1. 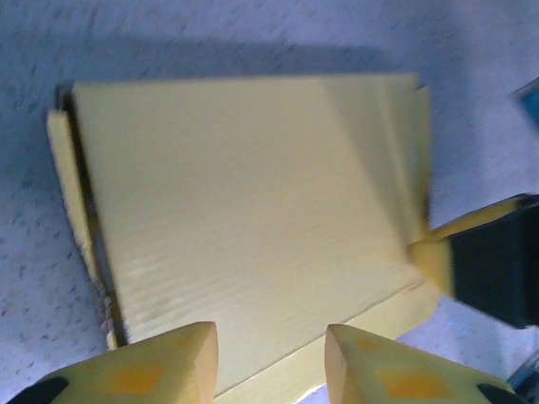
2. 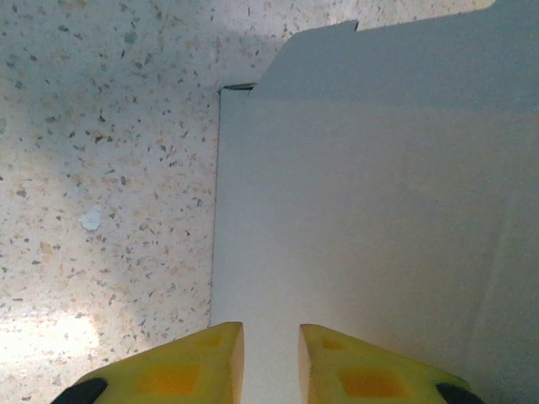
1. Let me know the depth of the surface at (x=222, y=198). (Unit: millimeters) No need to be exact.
164 millimeters
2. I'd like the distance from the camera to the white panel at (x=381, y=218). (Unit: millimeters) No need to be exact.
78 millimeters
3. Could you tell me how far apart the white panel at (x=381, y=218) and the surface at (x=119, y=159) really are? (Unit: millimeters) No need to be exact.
109 millimeters
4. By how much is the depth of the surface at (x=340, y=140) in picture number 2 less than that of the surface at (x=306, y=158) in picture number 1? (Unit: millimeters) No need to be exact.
94 millimeters
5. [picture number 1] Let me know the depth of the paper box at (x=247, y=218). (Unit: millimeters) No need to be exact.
165 millimeters
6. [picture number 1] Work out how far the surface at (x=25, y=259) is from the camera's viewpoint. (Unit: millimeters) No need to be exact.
143 millimeters
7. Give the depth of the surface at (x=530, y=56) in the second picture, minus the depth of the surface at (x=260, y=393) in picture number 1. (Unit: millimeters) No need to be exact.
-124 millimeters
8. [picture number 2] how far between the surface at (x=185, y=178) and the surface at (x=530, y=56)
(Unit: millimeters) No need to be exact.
136 millimeters
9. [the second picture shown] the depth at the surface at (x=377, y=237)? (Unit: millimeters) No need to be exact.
79 millimeters
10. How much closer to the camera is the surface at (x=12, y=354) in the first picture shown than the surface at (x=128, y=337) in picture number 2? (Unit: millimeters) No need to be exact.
25 millimeters
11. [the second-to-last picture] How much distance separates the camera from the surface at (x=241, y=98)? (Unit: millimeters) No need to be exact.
159 millimeters
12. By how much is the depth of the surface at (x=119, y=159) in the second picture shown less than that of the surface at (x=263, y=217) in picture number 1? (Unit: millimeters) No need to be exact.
24 millimeters
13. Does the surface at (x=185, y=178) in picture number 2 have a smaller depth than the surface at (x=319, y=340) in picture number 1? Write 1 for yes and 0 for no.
1
